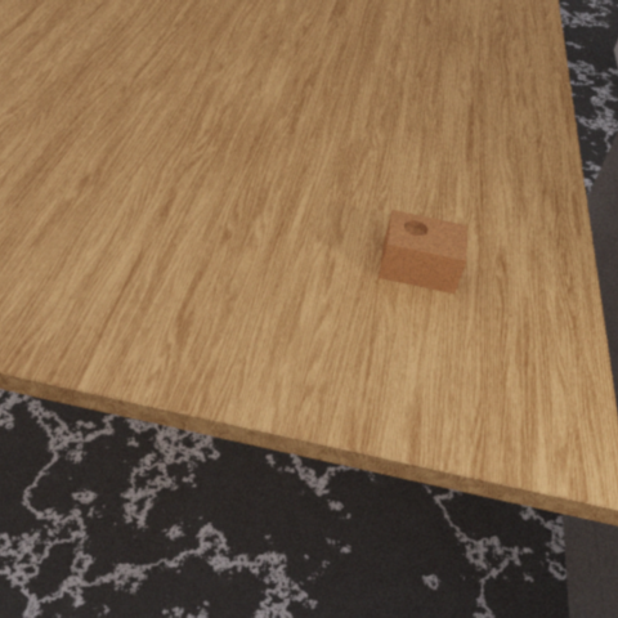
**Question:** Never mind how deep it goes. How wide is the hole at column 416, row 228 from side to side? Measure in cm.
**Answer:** 3.0 cm

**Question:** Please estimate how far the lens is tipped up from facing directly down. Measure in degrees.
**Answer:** 46 degrees

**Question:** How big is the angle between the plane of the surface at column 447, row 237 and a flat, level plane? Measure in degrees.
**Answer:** 0 degrees

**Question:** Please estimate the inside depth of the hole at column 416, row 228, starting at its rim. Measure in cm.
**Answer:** 1.1 cm

